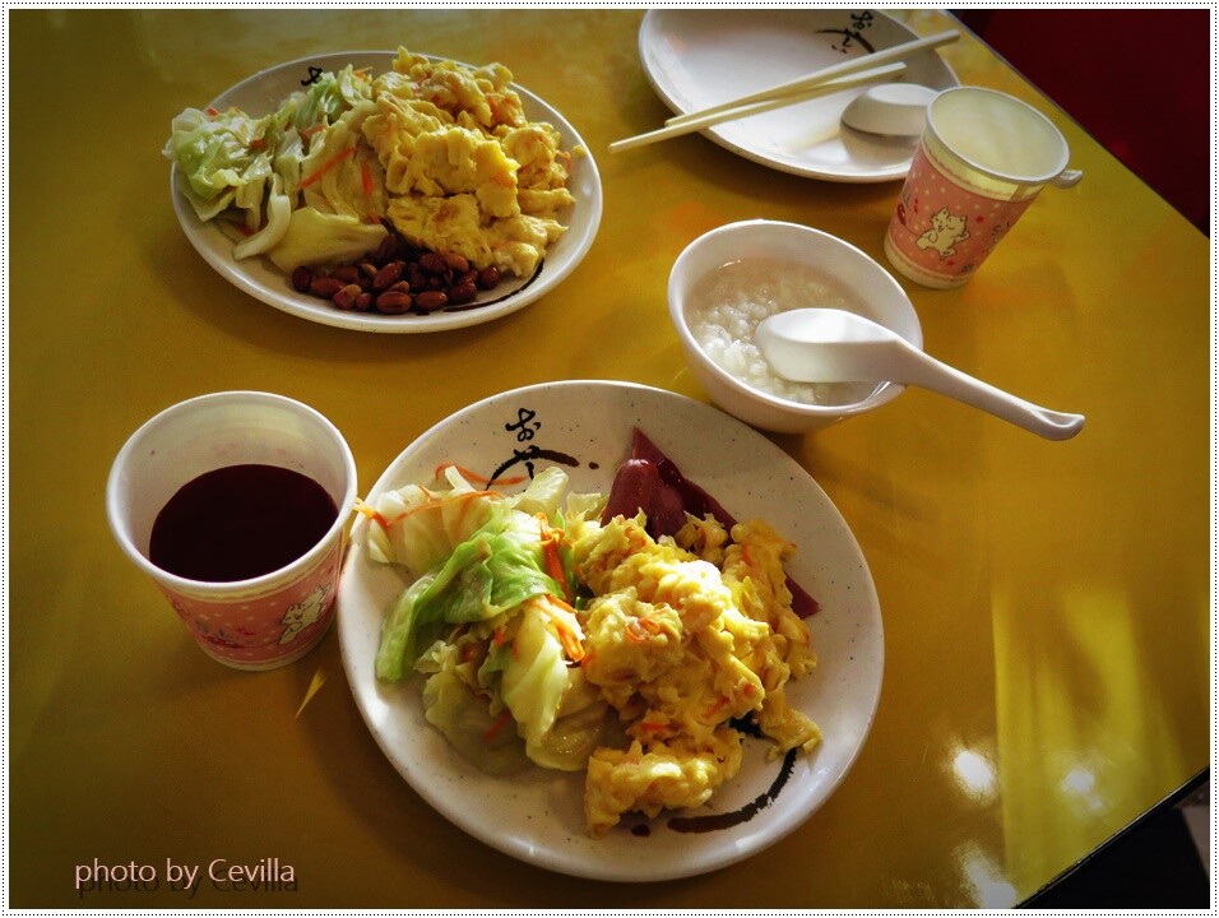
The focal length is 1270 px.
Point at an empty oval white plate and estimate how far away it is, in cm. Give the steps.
Location: (774, 60)
Opposite edges: (639, 40), (958, 83)
Apparent size = √((958 - 639)² + (83 - 40)²) = 322 px
Physical size ≈ 18.3 cm
Depth = focal length · physical size / apparent size = 1270 · 18.3 / 322 = 72.2 cm
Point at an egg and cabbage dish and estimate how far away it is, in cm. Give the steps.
Location: (589, 639)
Opposite edges: (371, 555), (819, 731)
Apparent size = √((819 - 371)² + (731 - 555)²) = 481 px
Physical size ≈ 16.9 cm
Depth = focal length · physical size / apparent size = 1270 · 16.9 / 481 = 44.6 cm
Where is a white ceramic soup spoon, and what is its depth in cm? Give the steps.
Location: (889, 362)
Opposite edges: (759, 324), (1080, 426)
Apparent size = √((1080 - 759)² + (426 - 324)²) = 337 px
Physical size ≈ 13.9 cm
Depth = focal length · physical size / apparent size = 1270 · 13.9 / 337 = 52.4 cm
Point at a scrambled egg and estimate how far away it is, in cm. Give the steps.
Location: (685, 658)
Opposite edges: (667, 806), (703, 520)
Apparent size = √((703 - 667)² + (806 - 520)²) = 288 px
Physical size ≈ 10.0 cm
Depth = focal length · physical size / apparent size = 1270 · 10.0 / 288 = 44.1 cm
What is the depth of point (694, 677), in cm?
44.1
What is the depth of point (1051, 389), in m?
0.62
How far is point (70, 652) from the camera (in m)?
0.47
